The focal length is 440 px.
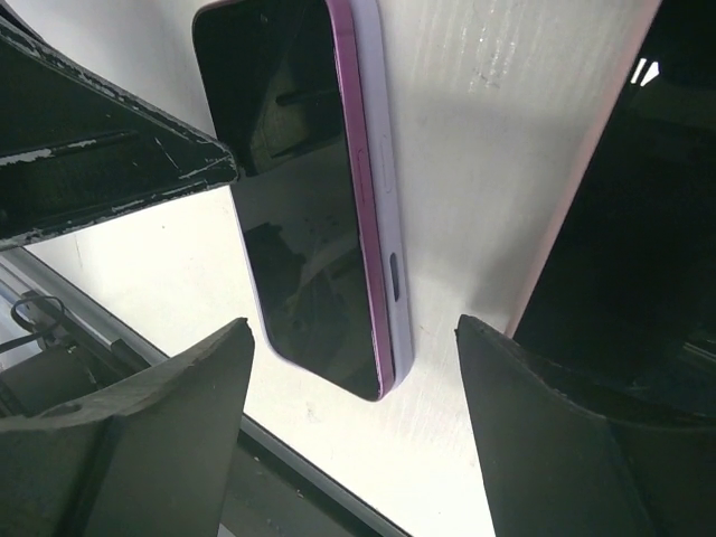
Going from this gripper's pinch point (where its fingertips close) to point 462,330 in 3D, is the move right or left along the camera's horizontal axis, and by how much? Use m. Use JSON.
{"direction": "right", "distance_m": 0.035}

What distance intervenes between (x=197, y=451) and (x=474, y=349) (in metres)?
0.078

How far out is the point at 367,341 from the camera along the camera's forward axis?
0.547 ft

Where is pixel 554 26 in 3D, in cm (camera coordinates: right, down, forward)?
(4.9, -6.2, 10.8)

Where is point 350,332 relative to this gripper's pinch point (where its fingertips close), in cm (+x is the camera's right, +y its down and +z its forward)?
(-0.2, 0.5, 2.1)

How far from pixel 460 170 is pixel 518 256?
3.3 centimetres

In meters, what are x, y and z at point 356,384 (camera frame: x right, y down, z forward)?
(-0.001, 0.045, 0.181)

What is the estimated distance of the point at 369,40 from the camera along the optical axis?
13.1 centimetres

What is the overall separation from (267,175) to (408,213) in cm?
5.4

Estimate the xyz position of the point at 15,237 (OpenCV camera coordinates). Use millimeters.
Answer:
(-104, -11, 130)

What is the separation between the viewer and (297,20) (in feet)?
0.421

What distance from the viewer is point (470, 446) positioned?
18.3cm

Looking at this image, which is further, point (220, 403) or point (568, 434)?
point (220, 403)

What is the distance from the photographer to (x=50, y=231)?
0.448ft

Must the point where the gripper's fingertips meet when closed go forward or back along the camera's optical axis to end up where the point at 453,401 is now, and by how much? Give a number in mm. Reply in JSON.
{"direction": "forward", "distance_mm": 28}

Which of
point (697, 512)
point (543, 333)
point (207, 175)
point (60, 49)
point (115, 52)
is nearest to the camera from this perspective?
point (697, 512)

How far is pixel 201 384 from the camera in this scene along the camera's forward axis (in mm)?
99

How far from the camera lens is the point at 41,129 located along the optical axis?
0.430 feet

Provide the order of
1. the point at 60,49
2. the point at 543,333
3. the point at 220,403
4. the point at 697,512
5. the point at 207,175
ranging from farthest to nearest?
the point at 60,49 > the point at 207,175 > the point at 543,333 > the point at 220,403 > the point at 697,512

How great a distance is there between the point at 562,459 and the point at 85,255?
346mm

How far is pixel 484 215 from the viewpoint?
13.9 centimetres

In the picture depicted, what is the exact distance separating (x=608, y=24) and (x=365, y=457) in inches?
8.17

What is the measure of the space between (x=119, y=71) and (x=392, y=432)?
0.220m

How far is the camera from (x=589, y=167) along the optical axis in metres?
0.108

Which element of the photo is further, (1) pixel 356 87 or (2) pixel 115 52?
(2) pixel 115 52

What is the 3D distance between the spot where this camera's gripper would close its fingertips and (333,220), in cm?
3.7

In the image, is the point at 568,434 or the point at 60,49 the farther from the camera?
the point at 60,49
